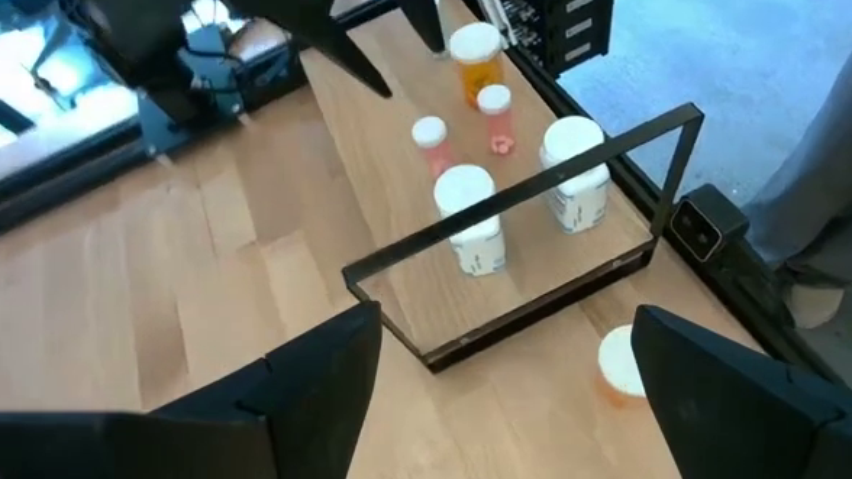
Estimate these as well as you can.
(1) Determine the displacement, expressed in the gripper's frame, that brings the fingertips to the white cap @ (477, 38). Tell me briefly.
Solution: Shift 0.2 cm left, 8.7 cm up and 34.4 cm forward.
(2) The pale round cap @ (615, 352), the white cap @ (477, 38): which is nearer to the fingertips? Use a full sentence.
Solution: Of the pale round cap @ (615, 352) and the white cap @ (477, 38), the one with less distance to the fingertips is the pale round cap.
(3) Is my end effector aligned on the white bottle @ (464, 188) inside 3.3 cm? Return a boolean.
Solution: true
